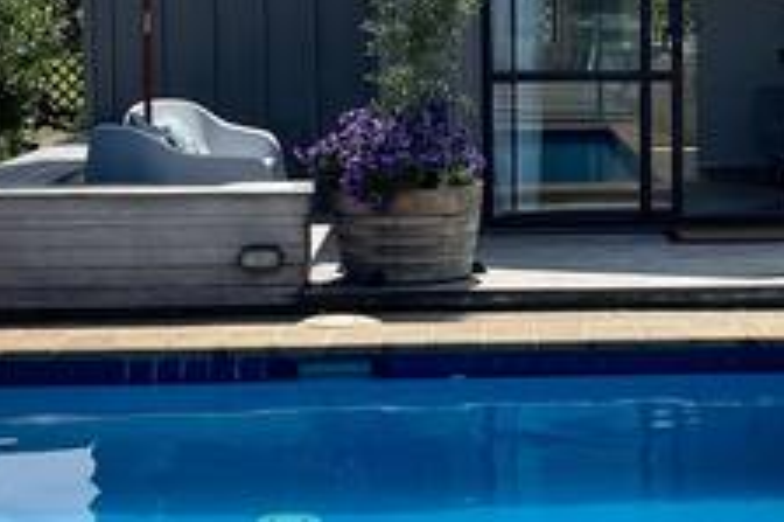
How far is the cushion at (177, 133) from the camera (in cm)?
966.4
